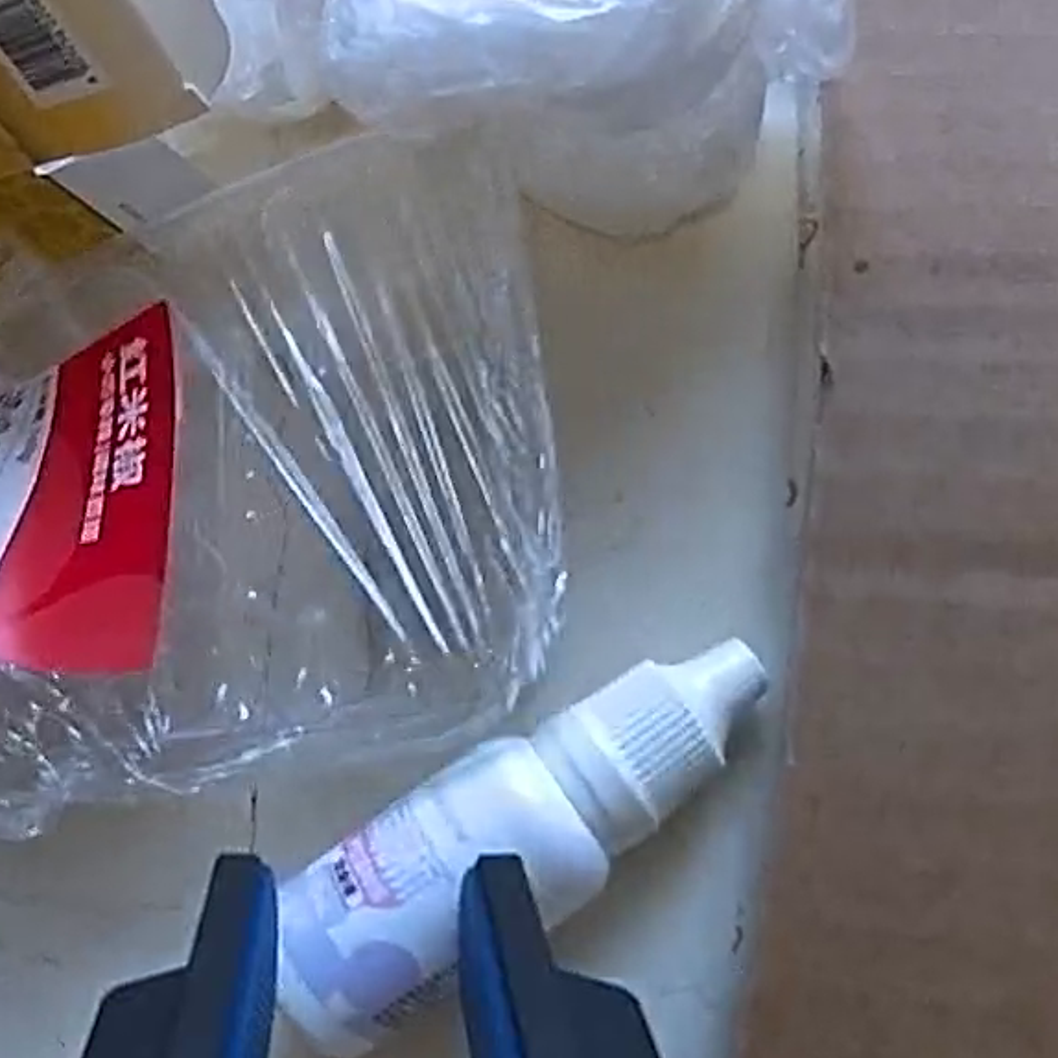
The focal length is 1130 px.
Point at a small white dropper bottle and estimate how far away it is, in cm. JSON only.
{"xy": [505, 828], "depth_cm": 13.0}
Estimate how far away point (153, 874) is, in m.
0.181
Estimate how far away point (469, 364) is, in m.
0.172
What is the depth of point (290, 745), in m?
0.174
